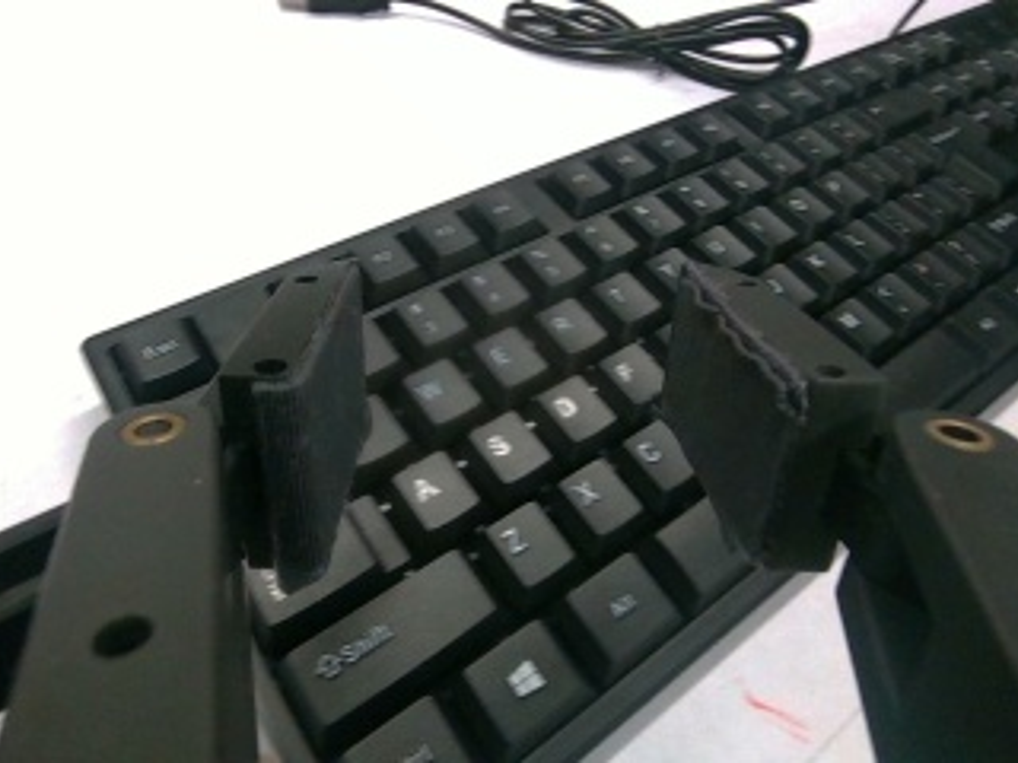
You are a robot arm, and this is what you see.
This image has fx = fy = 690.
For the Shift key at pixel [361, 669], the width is 0.7 inches.
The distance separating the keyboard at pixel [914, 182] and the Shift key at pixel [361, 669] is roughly 9.0 inches.
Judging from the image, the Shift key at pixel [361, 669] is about 1.5 inches long.
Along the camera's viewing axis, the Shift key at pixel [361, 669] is 4.7 inches out.
